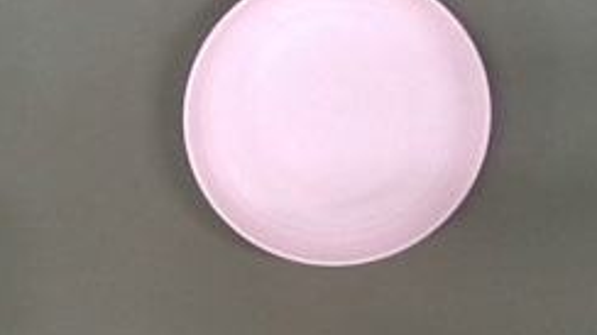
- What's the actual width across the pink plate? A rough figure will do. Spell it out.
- One hundred ninety-eight millimetres
